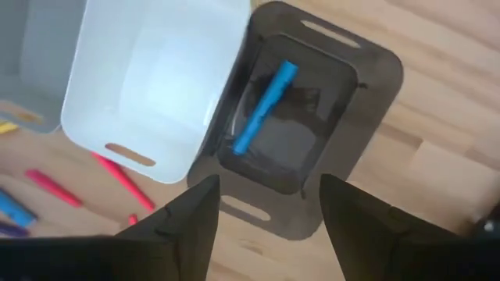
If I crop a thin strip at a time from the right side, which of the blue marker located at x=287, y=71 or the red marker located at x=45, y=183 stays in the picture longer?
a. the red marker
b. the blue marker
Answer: a
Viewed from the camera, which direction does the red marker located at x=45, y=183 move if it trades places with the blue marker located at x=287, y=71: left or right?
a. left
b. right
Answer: b
